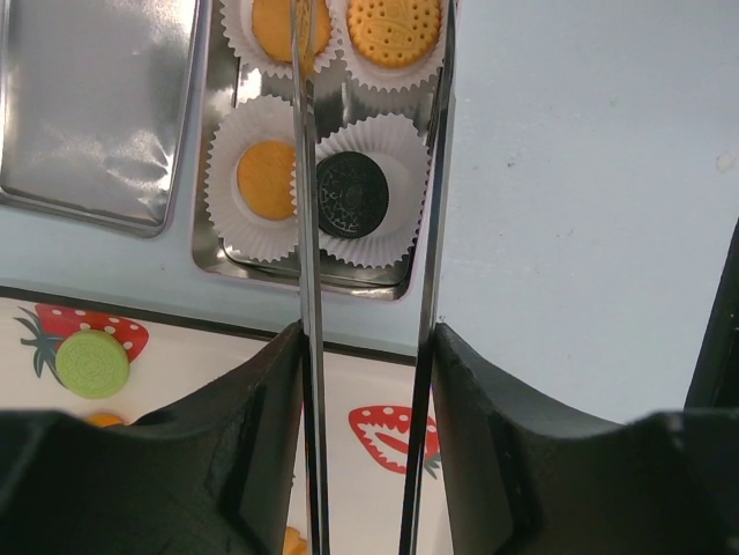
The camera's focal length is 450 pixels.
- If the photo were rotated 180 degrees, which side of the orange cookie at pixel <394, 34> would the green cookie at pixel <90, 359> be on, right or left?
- right
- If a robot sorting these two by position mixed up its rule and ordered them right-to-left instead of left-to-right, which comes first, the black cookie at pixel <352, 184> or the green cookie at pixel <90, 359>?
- the black cookie
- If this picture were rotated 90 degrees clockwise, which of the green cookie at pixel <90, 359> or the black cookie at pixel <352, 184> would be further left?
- the green cookie
